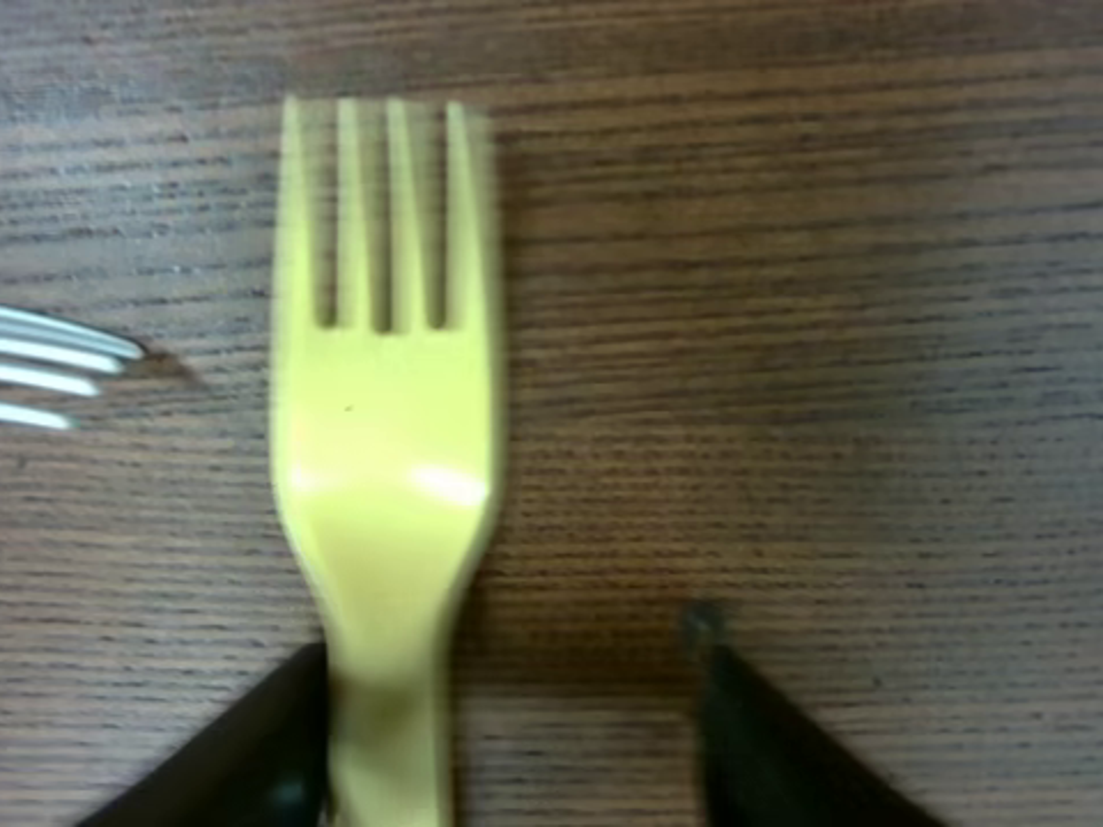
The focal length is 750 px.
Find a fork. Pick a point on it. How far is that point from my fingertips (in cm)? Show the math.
Where the fingertips would meet: pixel (516, 678), depth: about 9.5 cm
Fork: pixel (387, 382), depth: about 8.7 cm
Forward = object depth - fingertip depth = 8.7 - 9.5 = -0.8 cm
Right of the fingertips: about -1.5 cm
Down from the fingertips: about -3.8 cm
Distance = sqrt(forward^2 + right^2 + down^2) = sqrt((-0.8)^2 + (-1.5)^2 + (-3.8)^2) = 4.2 cm
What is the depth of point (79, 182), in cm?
8.7
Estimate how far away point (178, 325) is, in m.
0.091
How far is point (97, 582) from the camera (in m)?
0.097
